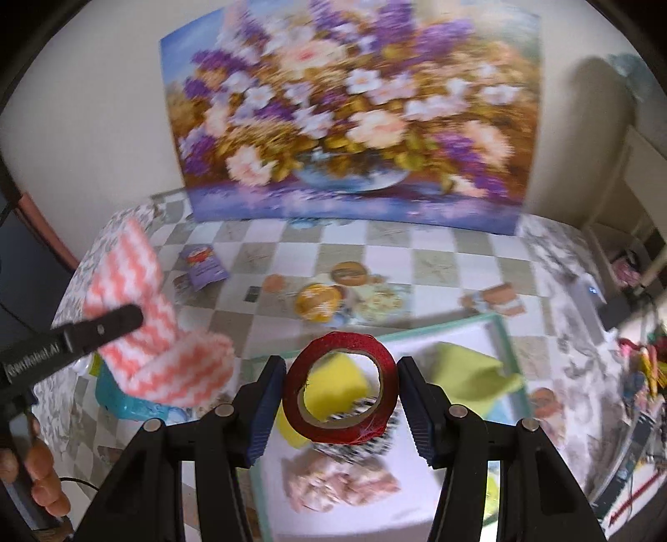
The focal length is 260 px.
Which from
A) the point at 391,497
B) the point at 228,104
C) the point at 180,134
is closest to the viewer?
the point at 391,497

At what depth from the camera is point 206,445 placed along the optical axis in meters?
0.057

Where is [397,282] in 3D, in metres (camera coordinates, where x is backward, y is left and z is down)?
(-0.323, -0.076, -0.014)

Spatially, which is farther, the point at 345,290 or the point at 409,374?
the point at 345,290

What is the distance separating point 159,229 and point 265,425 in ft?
1.836

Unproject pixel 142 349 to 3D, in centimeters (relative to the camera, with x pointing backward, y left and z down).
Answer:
(-12.9, 12.8, 3.7)

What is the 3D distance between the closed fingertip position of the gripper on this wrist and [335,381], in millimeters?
117

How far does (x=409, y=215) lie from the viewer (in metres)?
0.368

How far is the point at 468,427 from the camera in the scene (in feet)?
0.214

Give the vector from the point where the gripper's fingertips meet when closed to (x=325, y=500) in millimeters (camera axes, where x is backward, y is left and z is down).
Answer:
(-55, 13, 160)

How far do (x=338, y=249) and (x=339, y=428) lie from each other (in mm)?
283

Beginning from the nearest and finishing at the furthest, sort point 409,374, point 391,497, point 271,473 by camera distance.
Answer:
point 409,374 → point 391,497 → point 271,473

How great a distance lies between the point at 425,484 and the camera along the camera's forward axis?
0.641ft

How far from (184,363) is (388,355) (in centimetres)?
11.3

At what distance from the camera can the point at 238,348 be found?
298mm

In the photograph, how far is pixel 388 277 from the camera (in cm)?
32.8

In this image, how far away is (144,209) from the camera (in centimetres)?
52.3

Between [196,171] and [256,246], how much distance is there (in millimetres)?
188

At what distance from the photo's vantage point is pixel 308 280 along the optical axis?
1.115 feet

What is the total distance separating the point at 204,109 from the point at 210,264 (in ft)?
0.845

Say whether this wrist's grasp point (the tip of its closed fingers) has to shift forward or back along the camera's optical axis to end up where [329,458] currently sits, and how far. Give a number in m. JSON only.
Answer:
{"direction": "forward", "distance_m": 0.073}

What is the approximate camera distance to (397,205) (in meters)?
0.361

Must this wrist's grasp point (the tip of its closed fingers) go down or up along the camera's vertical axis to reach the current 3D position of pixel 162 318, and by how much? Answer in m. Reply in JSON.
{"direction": "up", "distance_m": 0.020}

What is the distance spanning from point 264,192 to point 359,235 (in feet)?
0.560

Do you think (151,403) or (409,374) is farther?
(151,403)

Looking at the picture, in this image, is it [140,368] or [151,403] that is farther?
[151,403]

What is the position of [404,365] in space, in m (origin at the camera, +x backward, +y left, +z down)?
(-0.108, -0.030, 0.032)
